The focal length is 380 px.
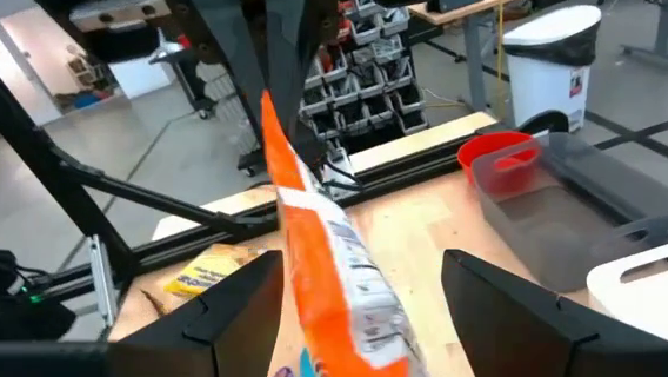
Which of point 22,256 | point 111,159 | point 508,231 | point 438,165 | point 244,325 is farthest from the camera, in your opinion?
point 111,159

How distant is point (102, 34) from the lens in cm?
18.9

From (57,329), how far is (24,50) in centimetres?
483.9

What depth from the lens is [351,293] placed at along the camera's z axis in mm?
90

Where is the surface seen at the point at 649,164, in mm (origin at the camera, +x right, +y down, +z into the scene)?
(1443, -109, 1761)

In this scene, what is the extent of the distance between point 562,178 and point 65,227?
10.726ft

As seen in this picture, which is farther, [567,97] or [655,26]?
[655,26]

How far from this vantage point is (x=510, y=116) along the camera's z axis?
7.973 ft

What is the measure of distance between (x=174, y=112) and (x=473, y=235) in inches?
183.66

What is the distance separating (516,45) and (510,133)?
5.029 ft

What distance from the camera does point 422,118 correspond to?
2335mm

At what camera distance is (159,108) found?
4.809m

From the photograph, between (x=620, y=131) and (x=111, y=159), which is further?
(x=111, y=159)

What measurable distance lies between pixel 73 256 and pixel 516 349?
2912mm

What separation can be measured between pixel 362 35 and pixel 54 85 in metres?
4.542

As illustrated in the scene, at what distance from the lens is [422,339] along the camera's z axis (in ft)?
1.355

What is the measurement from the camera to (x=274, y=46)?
0.507ft

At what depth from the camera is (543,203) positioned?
53.5 cm

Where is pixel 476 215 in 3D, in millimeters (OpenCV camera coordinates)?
(207, 39, 554)

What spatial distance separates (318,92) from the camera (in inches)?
87.50

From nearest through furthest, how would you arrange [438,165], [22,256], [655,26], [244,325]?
[244,325], [438,165], [22,256], [655,26]

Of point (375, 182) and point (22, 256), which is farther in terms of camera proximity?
point (22, 256)

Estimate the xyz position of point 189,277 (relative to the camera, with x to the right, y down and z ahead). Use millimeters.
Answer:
(-217, 134, 563)
